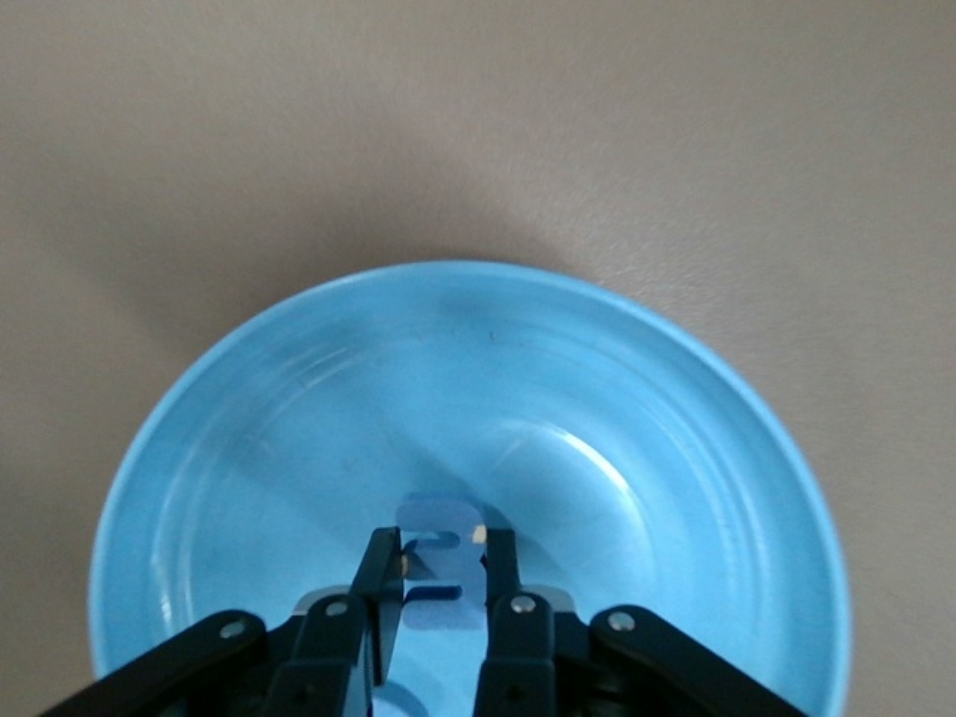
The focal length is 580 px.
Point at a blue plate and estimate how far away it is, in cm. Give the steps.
Pixel: (523, 392)
Opposite edges: (125, 459), (821, 498)
Apparent size = √((821 − 125)² + (498 − 459)²) = 697 px
Physical size ≈ 17.7 cm
Distance = focal length × physical size ÷ apparent size = 580 × 17.7 ÷ 697 = 14.7 cm
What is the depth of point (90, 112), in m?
0.16
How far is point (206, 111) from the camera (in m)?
0.16
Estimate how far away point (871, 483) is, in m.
0.17
